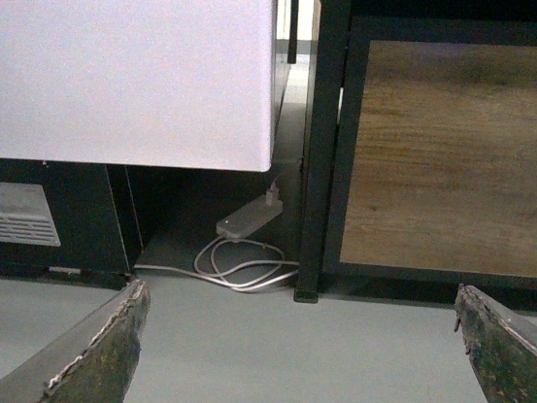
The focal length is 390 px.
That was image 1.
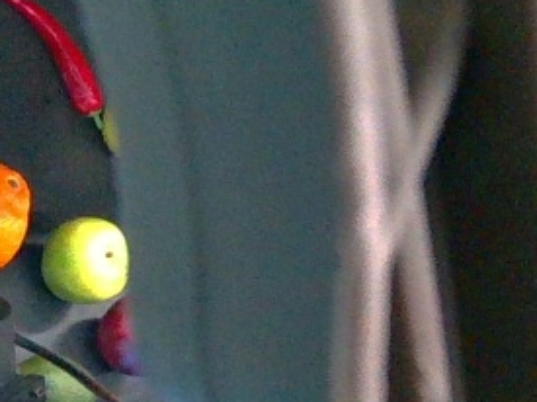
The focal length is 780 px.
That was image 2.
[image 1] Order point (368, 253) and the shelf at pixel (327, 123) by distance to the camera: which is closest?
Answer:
the shelf at pixel (327, 123)
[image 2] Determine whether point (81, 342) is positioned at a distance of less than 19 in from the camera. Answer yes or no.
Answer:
no
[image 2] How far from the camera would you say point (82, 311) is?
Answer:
28.8 in
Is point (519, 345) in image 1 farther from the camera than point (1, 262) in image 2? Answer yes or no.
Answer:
no
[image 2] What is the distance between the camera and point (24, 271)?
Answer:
27.2 in
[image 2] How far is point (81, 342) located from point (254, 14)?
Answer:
26.9 in
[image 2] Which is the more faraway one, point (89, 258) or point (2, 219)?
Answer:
point (89, 258)
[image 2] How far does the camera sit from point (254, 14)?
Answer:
2.9 in
